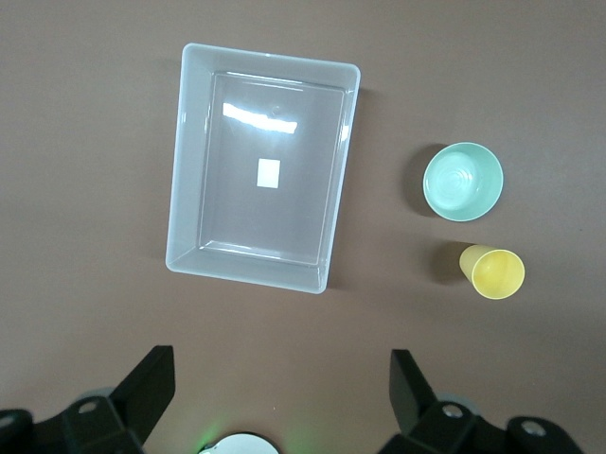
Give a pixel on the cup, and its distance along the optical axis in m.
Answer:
(492,272), 0.589 m

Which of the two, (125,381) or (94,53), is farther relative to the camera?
(94,53)

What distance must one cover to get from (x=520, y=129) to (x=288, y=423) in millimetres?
658

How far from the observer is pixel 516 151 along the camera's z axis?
23.16 inches

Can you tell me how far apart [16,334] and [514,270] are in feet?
2.904

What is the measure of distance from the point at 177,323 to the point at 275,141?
14.60 inches

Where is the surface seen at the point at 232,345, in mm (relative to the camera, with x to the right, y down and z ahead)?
(-135, 210, 670)

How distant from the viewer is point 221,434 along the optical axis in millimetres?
705

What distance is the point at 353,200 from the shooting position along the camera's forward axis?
614mm

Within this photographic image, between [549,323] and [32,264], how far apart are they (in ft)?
3.047

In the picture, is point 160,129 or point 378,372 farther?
point 378,372

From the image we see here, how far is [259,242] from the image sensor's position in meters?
0.634

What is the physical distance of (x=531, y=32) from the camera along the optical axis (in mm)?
556

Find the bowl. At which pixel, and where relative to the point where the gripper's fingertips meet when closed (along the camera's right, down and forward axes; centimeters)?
(462, 182), offset (26.6, -14.2, 43.3)

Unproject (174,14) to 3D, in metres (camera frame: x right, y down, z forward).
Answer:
(-0.208, -0.344, 0.577)

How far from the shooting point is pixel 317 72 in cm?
52.7

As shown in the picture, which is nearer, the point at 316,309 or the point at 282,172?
the point at 282,172

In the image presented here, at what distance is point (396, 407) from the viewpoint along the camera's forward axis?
14.0 centimetres

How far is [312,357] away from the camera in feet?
2.188
